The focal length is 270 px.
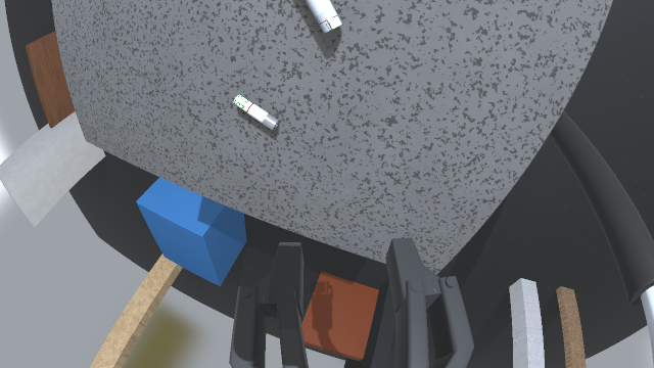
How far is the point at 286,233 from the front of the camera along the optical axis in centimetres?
178.2

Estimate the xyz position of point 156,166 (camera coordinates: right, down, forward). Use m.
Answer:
(-0.249, -0.026, 0.345)

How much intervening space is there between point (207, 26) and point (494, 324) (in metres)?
2.731

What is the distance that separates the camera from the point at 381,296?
5.781 feet

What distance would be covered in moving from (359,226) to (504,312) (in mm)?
2262

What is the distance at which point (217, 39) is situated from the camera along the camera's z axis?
0.199 meters

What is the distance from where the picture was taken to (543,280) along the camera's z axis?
138.6cm

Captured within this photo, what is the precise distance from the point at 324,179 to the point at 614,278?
250.2 cm

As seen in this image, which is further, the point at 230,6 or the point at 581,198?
the point at 581,198

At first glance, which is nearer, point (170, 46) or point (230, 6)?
point (230, 6)

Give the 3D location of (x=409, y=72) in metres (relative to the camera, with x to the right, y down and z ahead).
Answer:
(0.059, -0.080, 0.178)

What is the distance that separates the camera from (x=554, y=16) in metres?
0.113

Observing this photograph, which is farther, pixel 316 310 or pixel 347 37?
pixel 316 310

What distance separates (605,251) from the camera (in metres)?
1.066

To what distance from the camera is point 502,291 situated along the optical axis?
157.2 centimetres

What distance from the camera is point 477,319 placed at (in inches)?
74.70

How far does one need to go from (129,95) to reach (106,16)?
0.355 feet
